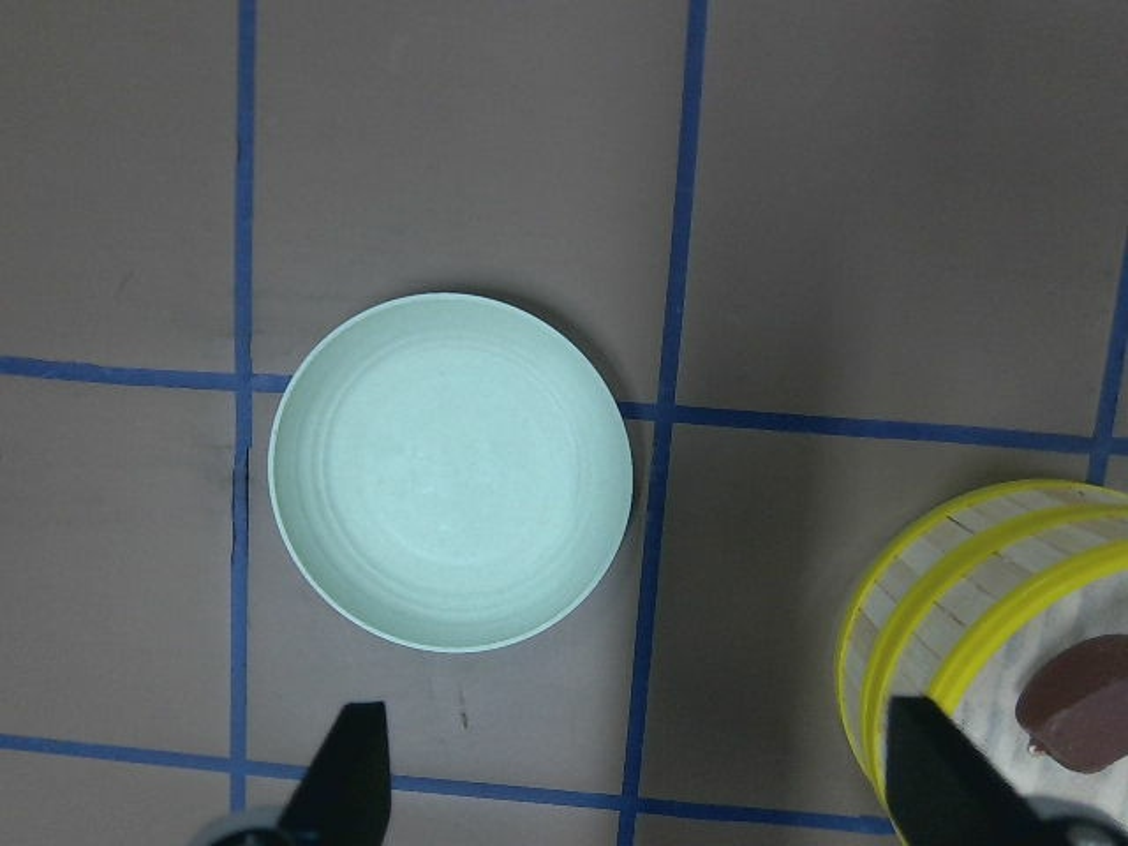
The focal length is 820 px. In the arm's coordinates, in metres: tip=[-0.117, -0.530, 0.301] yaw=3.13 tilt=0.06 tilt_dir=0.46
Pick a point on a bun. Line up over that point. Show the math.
Bun: at (1079, 704)
Spot straight below the gripper: (619, 460)
Offset right in the image ~ 0.205 m
Offset up in the image ~ -0.097 m
Image right, in the arm's axes = (cos(yaw), sin(yaw)) = (cos(3.13), sin(3.13)) = (-1.000, 0.012)
Image up, in the arm's axes = (-sin(yaw), cos(yaw)) = (-0.012, -1.000)
Move = offset right * image right + offset up * image up = 0.205 * (-1.000, 0.012) + (-0.097) * (-0.012, -1.000) = (-0.204, 0.099) m
New position = tip + move = (-0.117, -0.530) + (-0.204, 0.099) = (-0.321, -0.431) m
Length of the move = sqrt((-0.204)**2 + 0.099**2) = 0.227 m
Lined up before the move (within 0.02 m)? 0.227 >= 0.02, so no
